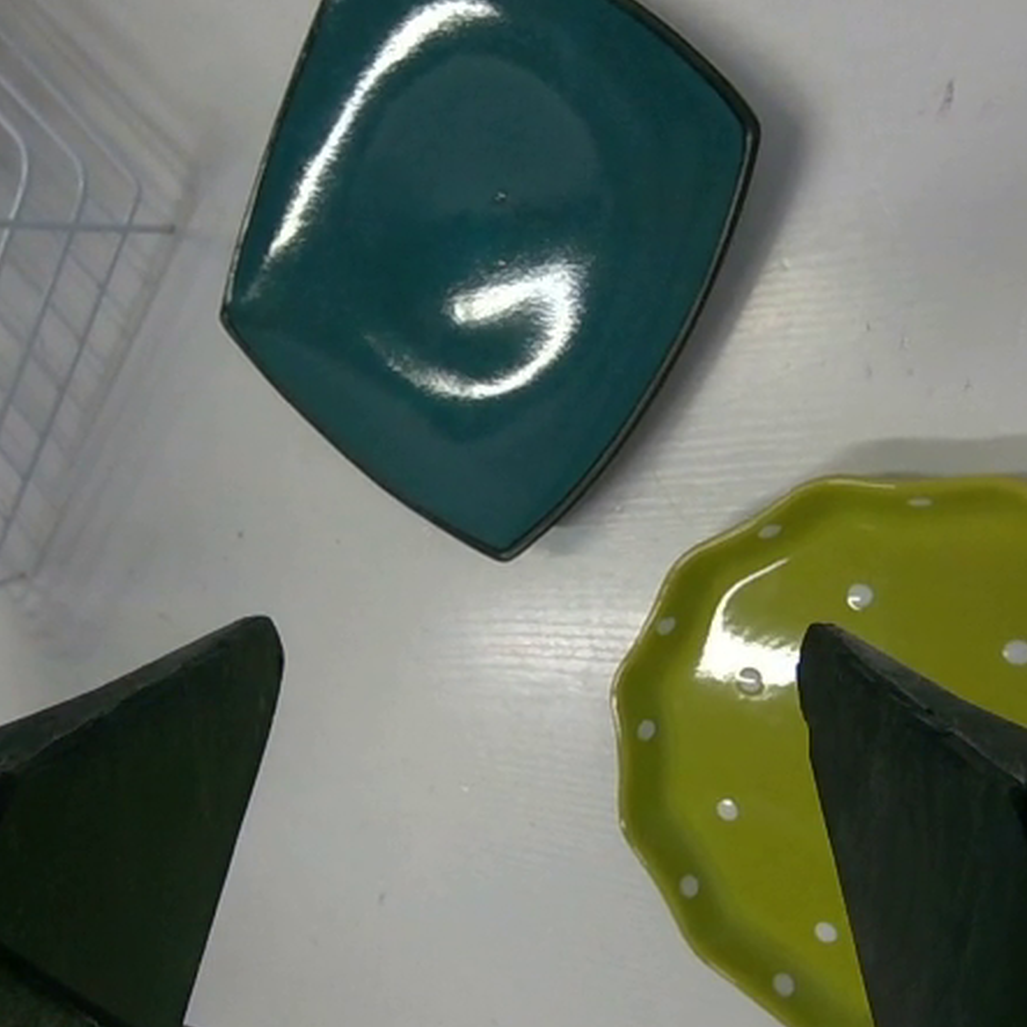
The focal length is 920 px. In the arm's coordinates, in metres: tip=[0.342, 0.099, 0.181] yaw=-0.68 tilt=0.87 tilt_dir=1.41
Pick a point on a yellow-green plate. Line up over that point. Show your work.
Yellow-green plate: pixel (967, 673)
Going straight down, the gripper lands at: (802, 526)
Error right in the picture ≈ 0.048 m
Error up in the picture ≈ -0.042 m
Picture right, in the arm's axes = (cos(yaw), sin(yaw)) = (cos(-0.68), sin(-0.68)) = (0.778, -0.629)
Picture up, in the arm's axes = (-sin(yaw), cos(yaw)) = (0.629, 0.778)
Move = error right × picture right + error up × picture up = 0.048 × (0.778, -0.629) + (-0.042) × (0.629, 0.778) = (0.011, -0.063) m
Target = tip + move = (0.342, 0.099) + (0.011, -0.063) = (0.353, 0.036) m
Distance to move = √(0.011² + (-0.063)²) = 0.064 m
Lined up to begin with (within 0.02 m)? 0.064 ≥ 0.02, so no
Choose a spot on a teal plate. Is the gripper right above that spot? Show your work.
Teal plate: pixel (492, 256)
Going straight down, the gripper lands at: (802, 526)
Error right in the picture ≈ -0.107 m
Error up in the picture ≈ 0.086 m
Picture right, in the arm's axes = (cos(yaw), sin(yaw)) = (cos(-0.68), sin(-0.68)) = (0.778, -0.629)
Picture up, in the arm's axes = (-sin(yaw), cos(yaw)) = (0.629, 0.778)
Move = error right × picture right + error up × picture up = -0.107 × (0.778, -0.629) + 0.086 × (0.629, 0.778) = (-0.029, 0.134) m
Target = tip + move = (0.342, 0.099) + (-0.029, 0.134) = (0.313, 0.233) m
Distance to move = √((-0.029)² + 0.134²) = 0.137 m
Lined up (within 0.02 m)? 0.137 ≥ 0.02, so no
